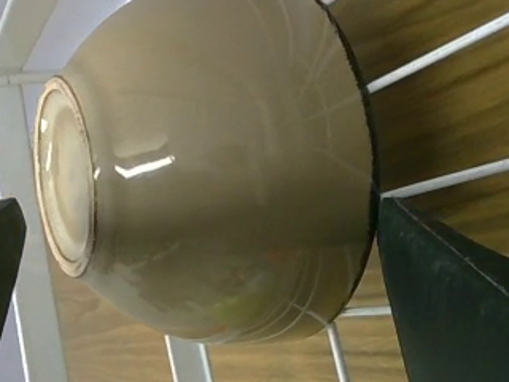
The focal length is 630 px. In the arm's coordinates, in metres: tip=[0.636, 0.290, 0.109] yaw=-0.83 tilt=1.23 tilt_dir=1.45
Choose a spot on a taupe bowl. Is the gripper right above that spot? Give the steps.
Taupe bowl: at (220, 164)
Where the gripper would land: (198, 216)
Gap right in the picture ~ 0.020 m
Gap up in the picture ~ 0.014 m
Picture right, in the arm's axes = (cos(yaw), sin(yaw)) = (cos(-0.83), sin(-0.83)) = (0.675, -0.738)
Picture up, in the arm's axes = (-sin(yaw), cos(yaw)) = (0.738, 0.675)
Move = gap right * picture right + gap up * picture up = 0.020 * (0.675, -0.738) + 0.014 * (0.738, 0.675) = (0.024, -0.005) m
Goal = tip + move = (0.636, 0.290) + (0.024, -0.005) = (0.660, 0.285) m
Distance to move = sqrt(0.024**2 + (-0.005)**2) = 0.025 m
Lined up (within 0.02 m)? 0.025 >= 0.02, so no
